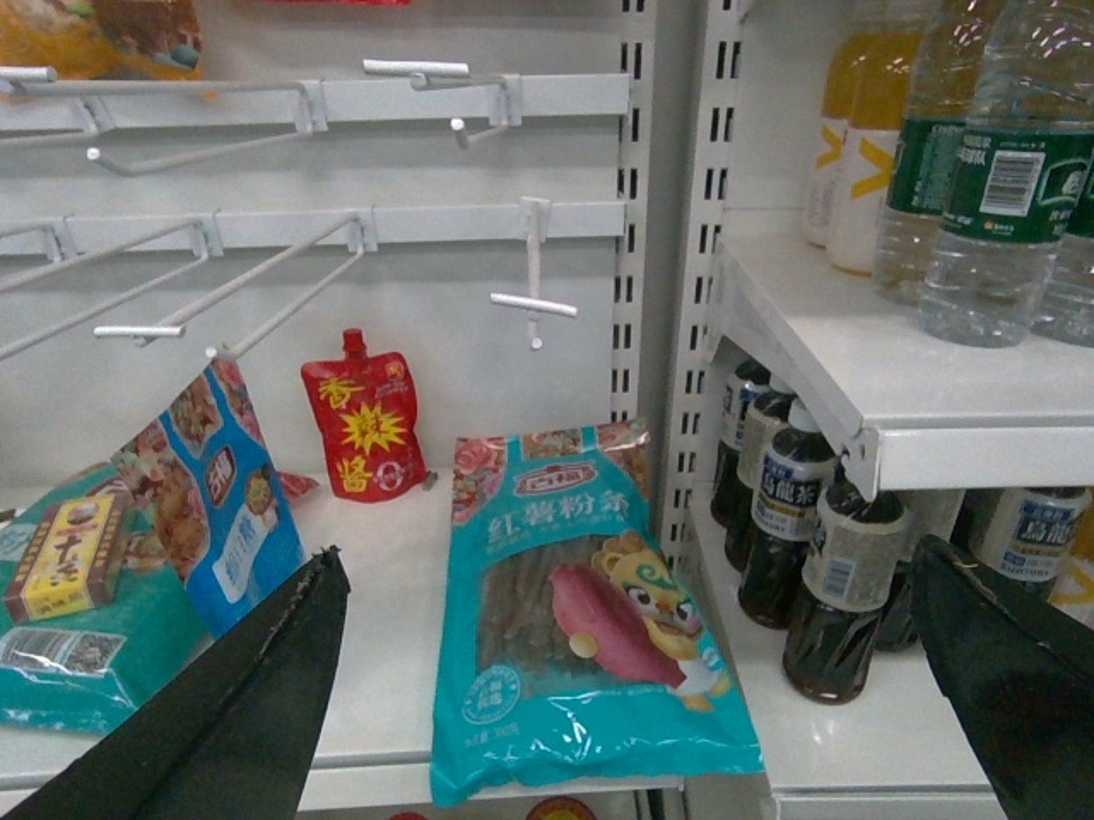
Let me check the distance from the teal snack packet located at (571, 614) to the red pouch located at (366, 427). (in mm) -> 288 mm
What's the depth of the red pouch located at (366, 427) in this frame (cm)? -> 65.4 cm
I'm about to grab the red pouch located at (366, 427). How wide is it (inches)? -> 3.8 in
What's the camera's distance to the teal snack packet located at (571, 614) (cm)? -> 48.4 cm
